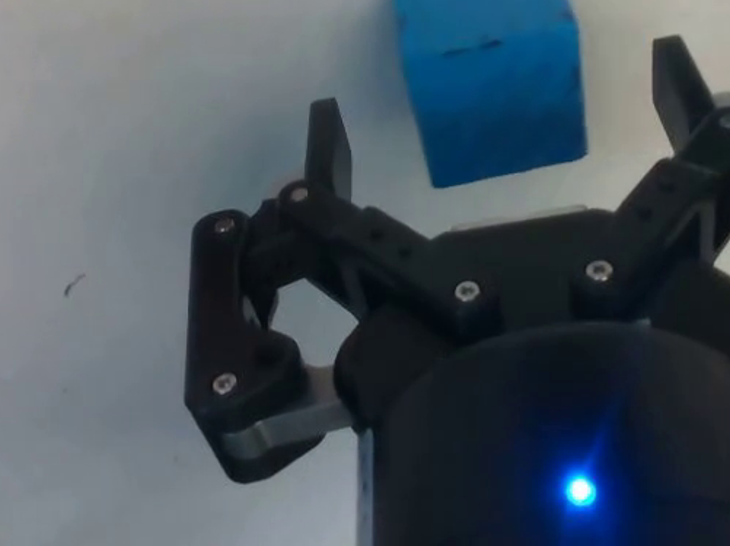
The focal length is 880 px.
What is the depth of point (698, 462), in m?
0.103
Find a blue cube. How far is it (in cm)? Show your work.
Location: (488, 25)
Endpoints: (406, 84), (578, 46)
Size in pixels = sqrt((578 - 406)^2 + (84 - 46)^2) = 176 px
Actual size: about 4.8 cm
Depth = focal length * actual size / size in pixels = 880 * 4.8 / 176 = 24.0 cm
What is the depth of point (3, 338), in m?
0.382
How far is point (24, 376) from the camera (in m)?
0.399
